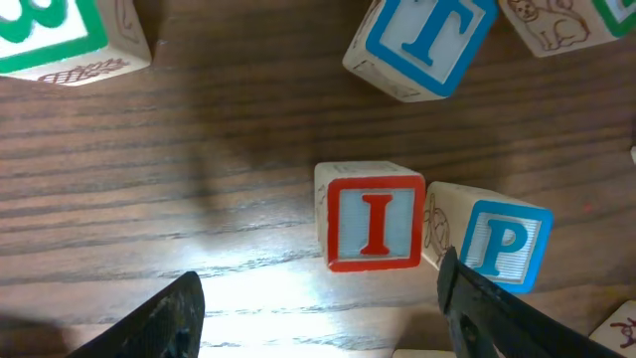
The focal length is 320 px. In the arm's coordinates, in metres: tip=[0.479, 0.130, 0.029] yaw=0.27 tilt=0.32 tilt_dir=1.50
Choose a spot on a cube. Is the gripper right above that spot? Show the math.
Cube: pixel (370, 192)
Going straight down, the gripper lands at: (305, 254)
Offset right in the picture ≈ 0.016 m
Offset up in the picture ≈ 0.030 m
Picture right, in the arm's axes = (cos(yaw), sin(yaw)) = (cos(0.27), sin(0.27)) = (0.964, 0.267)
Picture up, in the arm's axes = (-sin(yaw), cos(yaw)) = (-0.267, 0.964)
Move = offset right · picture right + offset up · picture up = 0.016 · (0.964, 0.267) + 0.030 · (-0.267, 0.964) = (0.007, 0.033) m
Target = tip + move = (0.479, 0.130) + (0.007, 0.033) = (0.486, 0.163) m
Distance to move = √(0.007² + 0.033²) = 0.034 m
Lined up (within 0.02 m)? 0.034 ≥ 0.02, so no
